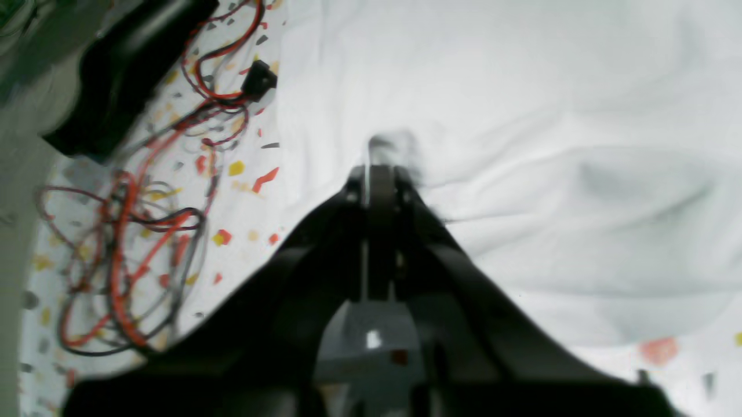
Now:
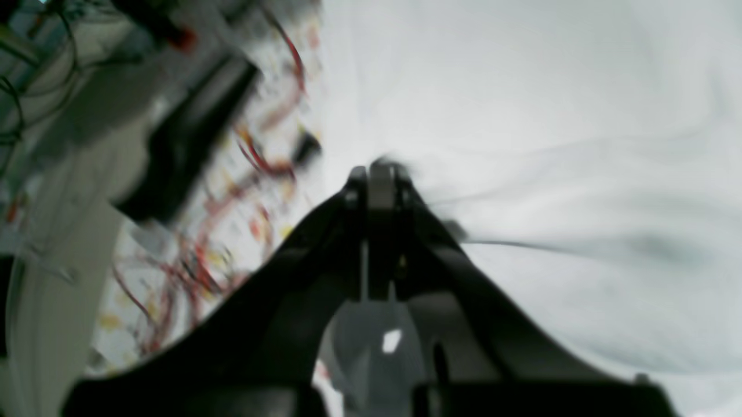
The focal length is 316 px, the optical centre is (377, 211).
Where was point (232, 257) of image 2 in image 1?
[174, 194]
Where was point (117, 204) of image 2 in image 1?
[46, 136]
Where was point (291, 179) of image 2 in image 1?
[243, 113]
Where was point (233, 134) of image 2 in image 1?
[181, 67]
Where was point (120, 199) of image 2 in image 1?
[50, 131]
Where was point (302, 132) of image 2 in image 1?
[257, 63]
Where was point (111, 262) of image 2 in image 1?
[39, 200]
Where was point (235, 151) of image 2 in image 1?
[182, 84]
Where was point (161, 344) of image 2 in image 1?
[92, 283]
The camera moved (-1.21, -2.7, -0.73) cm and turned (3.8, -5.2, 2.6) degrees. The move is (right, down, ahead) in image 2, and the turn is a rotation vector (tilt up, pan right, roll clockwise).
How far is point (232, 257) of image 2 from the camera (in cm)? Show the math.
In image 1: (174, 194)
Lens distortion: small
With the camera's turn undone = (174, 194) rotated by (-3.8, 5.2, -2.6) degrees = (212, 223)
Disparity in y = 223 − 257 = -34 px
Pixels from centre = 223 − 211 = 12 px
Depth = (focal length × move down − pixels from centre × move ahead) / disparity = (316 × (-2.7) − 12 × (-0.73)) / (-34) = (-853.2 − (-8.76)) / (-34) = -844.44 / (-34) = 24.8 cm
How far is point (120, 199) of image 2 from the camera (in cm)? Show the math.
In image 1: (50, 131)
Lens distortion: too large to triangulate
Depth ≈ 29.2 cm
